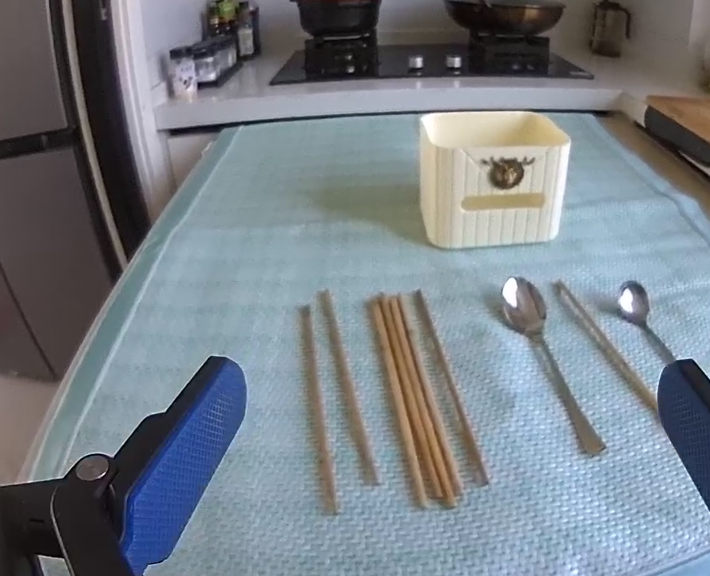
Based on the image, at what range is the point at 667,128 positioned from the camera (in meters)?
0.728

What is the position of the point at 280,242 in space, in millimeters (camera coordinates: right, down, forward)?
(-91, -53, 594)

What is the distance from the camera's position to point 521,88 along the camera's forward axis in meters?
0.900

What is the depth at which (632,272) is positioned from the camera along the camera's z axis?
485mm

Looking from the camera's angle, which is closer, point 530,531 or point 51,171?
point 530,531

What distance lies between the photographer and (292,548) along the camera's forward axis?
29.0cm

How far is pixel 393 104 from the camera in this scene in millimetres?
931

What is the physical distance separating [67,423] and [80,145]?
76.9 cm

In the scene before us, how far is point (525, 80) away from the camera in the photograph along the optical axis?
0.956 m

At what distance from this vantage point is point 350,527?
0.986ft

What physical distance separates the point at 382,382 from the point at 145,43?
34.36 inches

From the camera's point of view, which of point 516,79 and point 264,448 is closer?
point 264,448

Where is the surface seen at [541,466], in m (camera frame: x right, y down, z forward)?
(0.126, 0.131, 0.318)

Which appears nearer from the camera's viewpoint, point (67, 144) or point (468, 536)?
point (468, 536)

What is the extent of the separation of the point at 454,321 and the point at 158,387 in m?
0.281

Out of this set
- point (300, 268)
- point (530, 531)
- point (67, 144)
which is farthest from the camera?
point (67, 144)

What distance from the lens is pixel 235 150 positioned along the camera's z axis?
2.799 feet

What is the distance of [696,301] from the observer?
42.8 centimetres

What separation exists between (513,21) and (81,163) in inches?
41.03

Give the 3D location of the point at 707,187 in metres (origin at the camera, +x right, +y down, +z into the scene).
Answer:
(0.557, -0.148, 0.630)

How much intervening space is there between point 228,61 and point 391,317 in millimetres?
957

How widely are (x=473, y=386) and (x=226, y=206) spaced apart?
17.70 inches

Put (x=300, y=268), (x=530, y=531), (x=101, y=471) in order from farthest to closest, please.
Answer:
(x=300, y=268) → (x=530, y=531) → (x=101, y=471)
